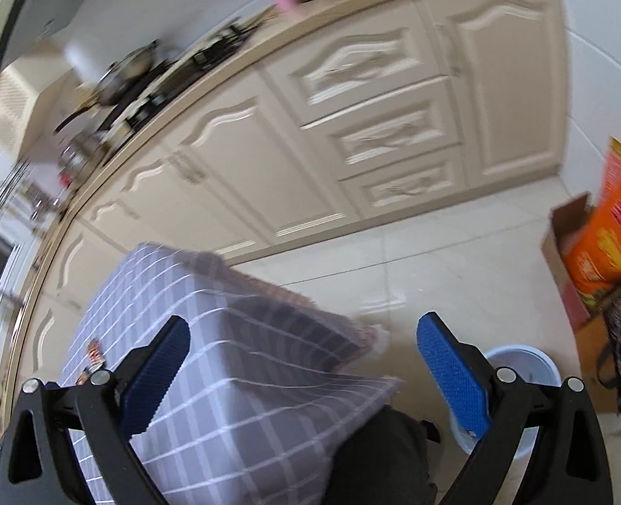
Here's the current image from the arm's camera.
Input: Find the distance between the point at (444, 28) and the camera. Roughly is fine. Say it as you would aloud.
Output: seventeen inches
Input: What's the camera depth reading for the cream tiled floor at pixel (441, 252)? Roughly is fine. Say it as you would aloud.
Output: thirty-six inches
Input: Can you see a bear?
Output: no
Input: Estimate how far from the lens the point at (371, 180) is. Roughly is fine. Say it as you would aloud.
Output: thirty-four inches
